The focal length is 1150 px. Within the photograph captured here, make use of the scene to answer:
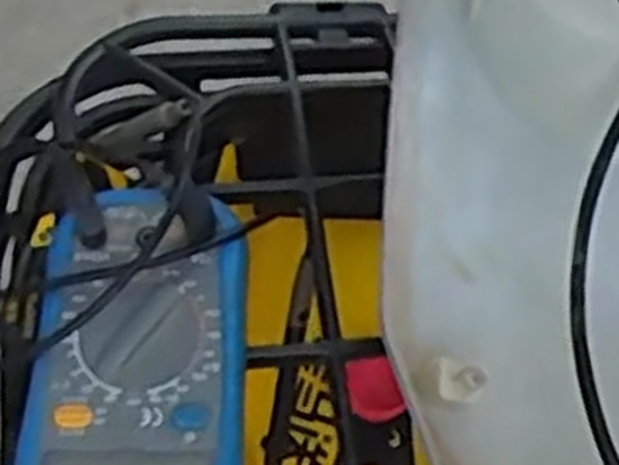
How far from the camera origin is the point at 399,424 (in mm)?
571

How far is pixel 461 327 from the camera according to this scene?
41.0cm

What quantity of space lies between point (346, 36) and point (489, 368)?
17.1 cm

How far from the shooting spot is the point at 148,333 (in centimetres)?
38.1

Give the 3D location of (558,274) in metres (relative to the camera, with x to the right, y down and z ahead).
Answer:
(0.092, 0.015, 0.426)

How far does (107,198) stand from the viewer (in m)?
0.40

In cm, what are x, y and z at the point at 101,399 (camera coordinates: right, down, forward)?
(-6.6, 5.3, 36.9)

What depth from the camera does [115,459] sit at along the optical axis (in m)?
0.36

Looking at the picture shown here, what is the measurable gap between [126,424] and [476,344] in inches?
4.99

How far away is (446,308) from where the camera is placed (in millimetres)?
410

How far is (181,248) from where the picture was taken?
15.24 inches

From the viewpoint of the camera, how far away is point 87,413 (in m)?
0.37

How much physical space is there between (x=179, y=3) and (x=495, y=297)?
744 mm

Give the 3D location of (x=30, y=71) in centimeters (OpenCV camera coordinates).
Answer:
(-26.4, -15.3, 108.5)

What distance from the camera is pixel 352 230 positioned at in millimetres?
554
